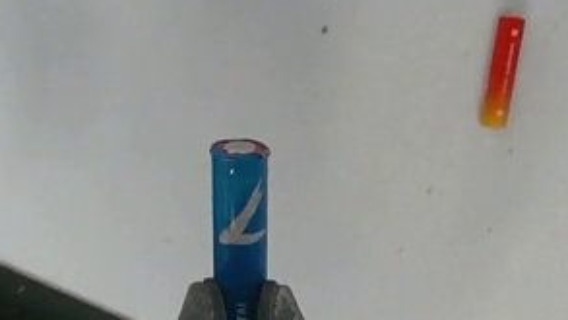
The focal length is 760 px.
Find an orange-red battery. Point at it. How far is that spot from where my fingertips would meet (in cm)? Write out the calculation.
Where the fingertips would meet: at (246, 302), depth ≈ 14.9 cm
Orange-red battery: at (497, 105), depth ≈ 29.7 cm
Ahead = object depth − fingertip depth = 29.7 − 14.9 = 14.8 cm
Right of the fingertips ≈ 9.7 cm
Down from the fingertips ≈ -6.0 cm
Distance = √(ahead² + right² + down²) = √(14.8² + 9.7² + (-6.0)²) = 18.7 cm
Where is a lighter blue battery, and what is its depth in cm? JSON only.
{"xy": [237, 161], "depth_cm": 13.3}
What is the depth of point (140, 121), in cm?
34.7
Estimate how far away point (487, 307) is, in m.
0.318
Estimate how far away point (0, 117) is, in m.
0.366
